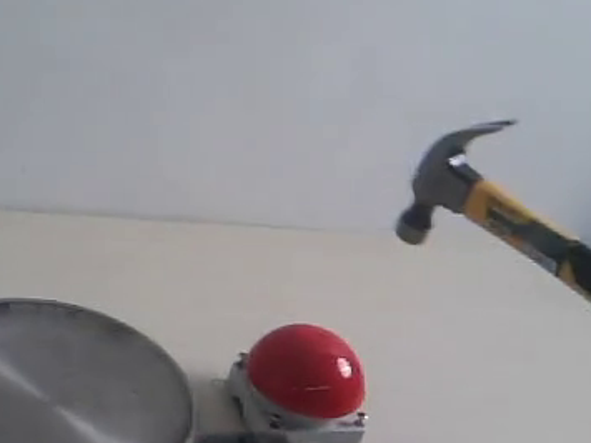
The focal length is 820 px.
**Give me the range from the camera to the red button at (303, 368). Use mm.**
approx. 573mm

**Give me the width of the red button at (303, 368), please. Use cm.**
approx. 8.2cm

